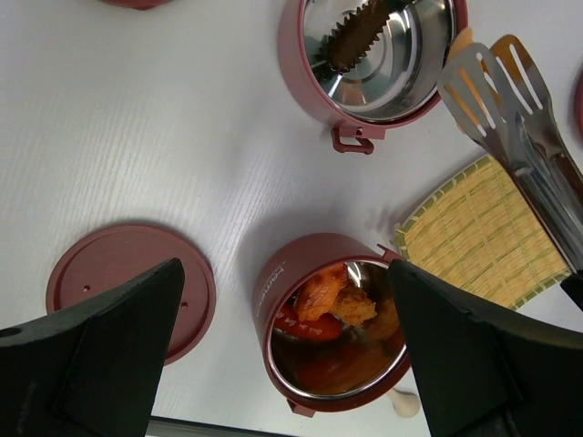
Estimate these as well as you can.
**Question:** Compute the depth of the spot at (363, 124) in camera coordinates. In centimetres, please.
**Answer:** 28.3 centimetres.

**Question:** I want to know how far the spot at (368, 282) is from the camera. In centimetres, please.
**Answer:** 37.3 centimetres.

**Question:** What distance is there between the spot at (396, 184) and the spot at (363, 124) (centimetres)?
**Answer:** 11.4 centimetres.

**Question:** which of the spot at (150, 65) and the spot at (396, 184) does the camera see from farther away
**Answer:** The spot at (396, 184).

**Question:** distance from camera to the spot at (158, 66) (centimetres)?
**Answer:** 29.2 centimetres.

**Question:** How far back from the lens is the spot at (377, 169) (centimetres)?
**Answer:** 36.7 centimetres.

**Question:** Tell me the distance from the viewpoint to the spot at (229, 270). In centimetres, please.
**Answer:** 35.1 centimetres.

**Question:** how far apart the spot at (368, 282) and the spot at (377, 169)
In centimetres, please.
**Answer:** 11.8 centimetres.

